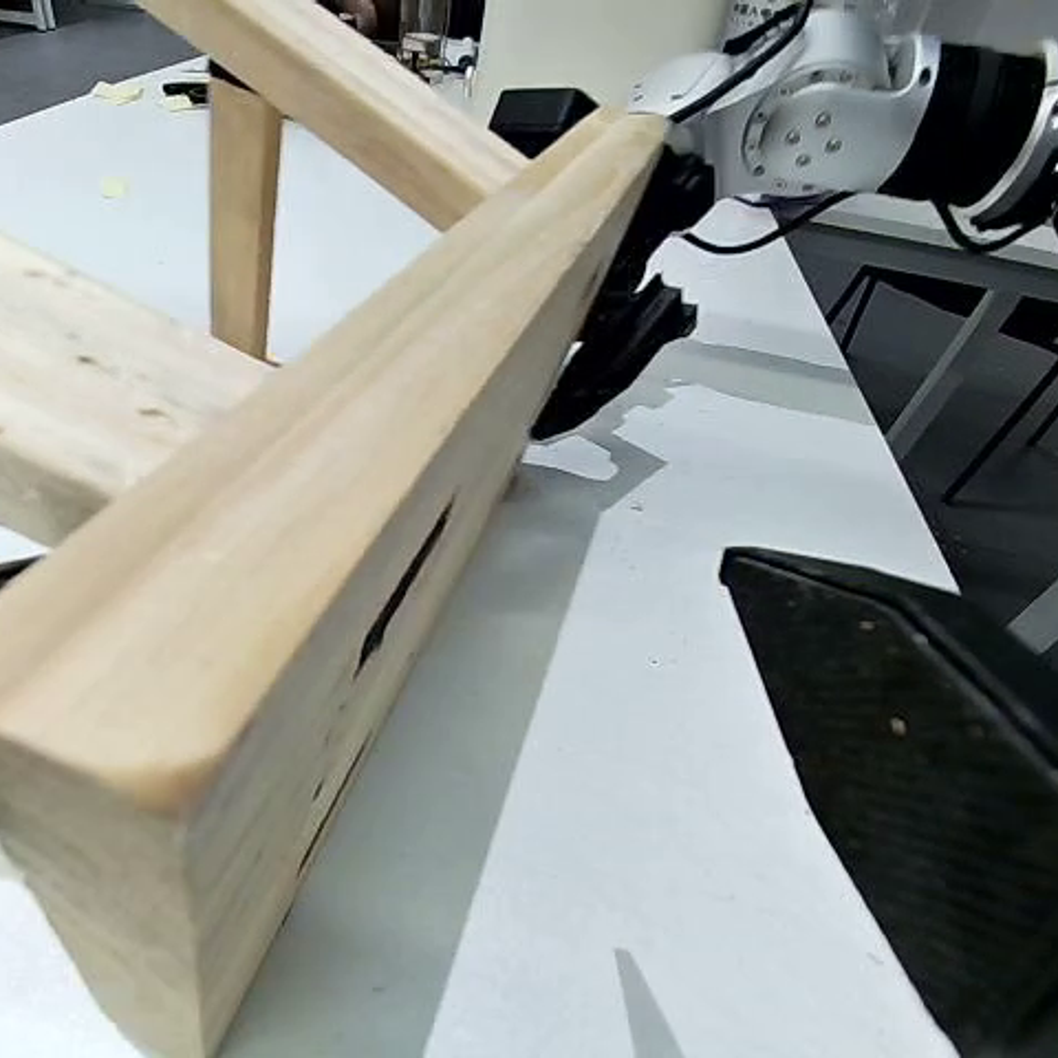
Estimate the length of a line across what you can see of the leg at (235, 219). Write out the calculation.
Real size ≈ 2.3 cm
Opposite edges: (212, 219), (274, 219)
Apparent size = 274 − 212 = 62 px
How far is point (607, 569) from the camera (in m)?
0.270
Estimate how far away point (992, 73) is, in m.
0.276
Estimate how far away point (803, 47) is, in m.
0.285
